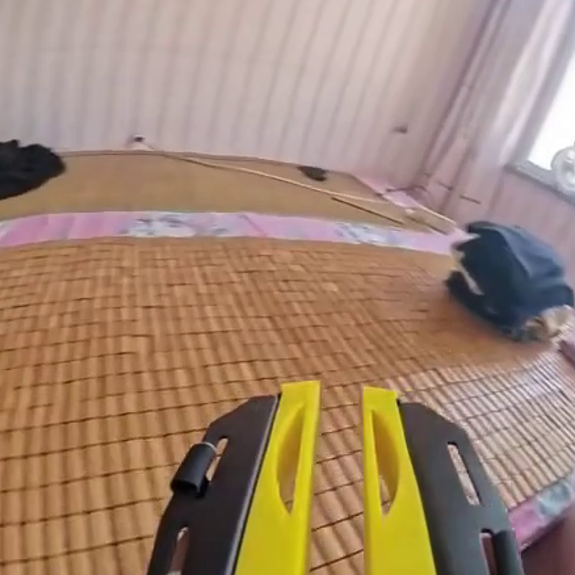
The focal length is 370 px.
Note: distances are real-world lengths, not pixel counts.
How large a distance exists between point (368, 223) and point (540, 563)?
4.609 feet

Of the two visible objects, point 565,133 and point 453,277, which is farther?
point 565,133

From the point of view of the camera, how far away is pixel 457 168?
2.52 m

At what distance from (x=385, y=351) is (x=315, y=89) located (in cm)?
209.9

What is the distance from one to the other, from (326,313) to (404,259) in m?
0.57

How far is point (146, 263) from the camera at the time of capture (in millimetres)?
927

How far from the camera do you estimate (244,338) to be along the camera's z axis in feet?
2.40

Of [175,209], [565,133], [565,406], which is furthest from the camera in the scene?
[565,133]

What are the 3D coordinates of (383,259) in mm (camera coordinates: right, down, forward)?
(328, -104, 1265)

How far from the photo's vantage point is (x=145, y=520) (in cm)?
37.2

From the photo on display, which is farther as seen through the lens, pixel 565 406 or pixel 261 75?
pixel 261 75

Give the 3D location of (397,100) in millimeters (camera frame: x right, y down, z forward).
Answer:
(728, -1389, 2501)

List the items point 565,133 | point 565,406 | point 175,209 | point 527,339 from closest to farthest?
point 565,406
point 527,339
point 175,209
point 565,133

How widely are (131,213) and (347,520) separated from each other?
1.16 meters

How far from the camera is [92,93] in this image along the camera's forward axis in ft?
6.18

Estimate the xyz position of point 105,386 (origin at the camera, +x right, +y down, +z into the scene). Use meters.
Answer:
(-0.297, 0.143, 0.551)

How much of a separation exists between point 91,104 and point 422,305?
2.09m

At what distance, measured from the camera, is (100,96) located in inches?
75.13

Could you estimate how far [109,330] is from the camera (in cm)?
67.4

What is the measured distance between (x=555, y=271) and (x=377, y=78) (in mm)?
2015

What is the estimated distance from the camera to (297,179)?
81.01 inches

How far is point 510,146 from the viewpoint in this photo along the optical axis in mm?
2320

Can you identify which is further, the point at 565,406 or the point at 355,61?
the point at 355,61
